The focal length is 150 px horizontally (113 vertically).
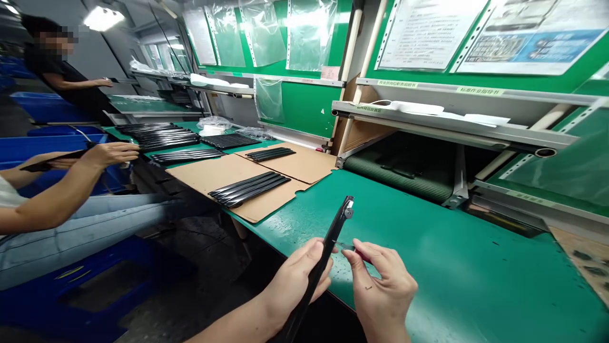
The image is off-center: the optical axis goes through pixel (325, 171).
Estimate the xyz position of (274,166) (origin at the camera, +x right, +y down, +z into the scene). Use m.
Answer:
(-0.230, -0.030, 0.681)

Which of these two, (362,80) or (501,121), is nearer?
(501,121)

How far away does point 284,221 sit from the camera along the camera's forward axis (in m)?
0.409

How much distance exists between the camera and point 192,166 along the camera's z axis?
2.032 ft

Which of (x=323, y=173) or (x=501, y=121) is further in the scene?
(x=323, y=173)

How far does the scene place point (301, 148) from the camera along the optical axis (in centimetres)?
93.0

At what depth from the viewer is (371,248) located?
0.731 ft

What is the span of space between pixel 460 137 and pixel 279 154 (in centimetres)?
73.8

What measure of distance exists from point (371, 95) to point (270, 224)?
0.768 m

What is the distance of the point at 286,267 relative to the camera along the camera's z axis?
0.194 metres

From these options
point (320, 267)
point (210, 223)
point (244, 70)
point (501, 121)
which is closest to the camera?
point (320, 267)

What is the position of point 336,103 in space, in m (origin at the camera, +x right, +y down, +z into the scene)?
(0.042, -0.330, 0.560)

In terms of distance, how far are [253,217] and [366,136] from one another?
0.677 m

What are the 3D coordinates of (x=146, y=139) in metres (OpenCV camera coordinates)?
(-0.966, -0.229, 0.815)

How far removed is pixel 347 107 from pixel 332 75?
282mm

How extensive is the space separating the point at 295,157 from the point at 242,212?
0.457 meters

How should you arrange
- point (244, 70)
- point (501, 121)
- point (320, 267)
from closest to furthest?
1. point (320, 267)
2. point (501, 121)
3. point (244, 70)

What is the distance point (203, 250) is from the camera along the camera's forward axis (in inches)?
43.37

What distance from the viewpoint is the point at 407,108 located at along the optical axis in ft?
1.437

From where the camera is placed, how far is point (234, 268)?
1021 millimetres

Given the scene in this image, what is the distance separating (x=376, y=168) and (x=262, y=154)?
1.794ft

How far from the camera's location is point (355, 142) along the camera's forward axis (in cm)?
79.8

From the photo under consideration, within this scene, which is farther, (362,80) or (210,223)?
(210,223)
